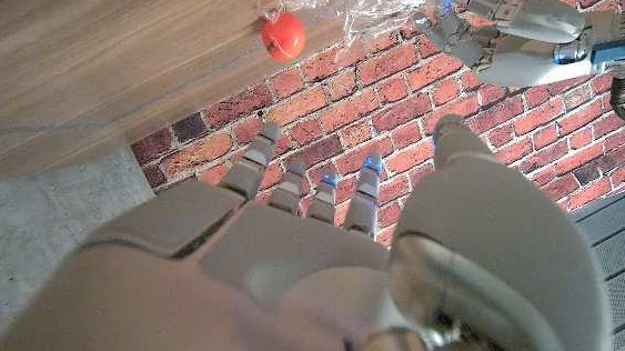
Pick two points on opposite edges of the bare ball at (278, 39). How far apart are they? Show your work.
Physical size ≈ 5.7 cm
Edges: (264, 47), (303, 27)
Size in pixels = √((303 - 264)² + (47 - 27)²) = 44 px
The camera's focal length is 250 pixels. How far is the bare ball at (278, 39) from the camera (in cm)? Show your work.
Depth = focal length × physical size / size in pixels = 250 × 5.7 / 44 = 32.4 cm
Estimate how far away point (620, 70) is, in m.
0.23
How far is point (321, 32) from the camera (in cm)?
52.7
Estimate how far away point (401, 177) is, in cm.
79.0
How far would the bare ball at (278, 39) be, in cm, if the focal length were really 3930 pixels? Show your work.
Depth = focal length × physical size / size in pixels = 3930 × 5.7 / 44 = 509.1 cm
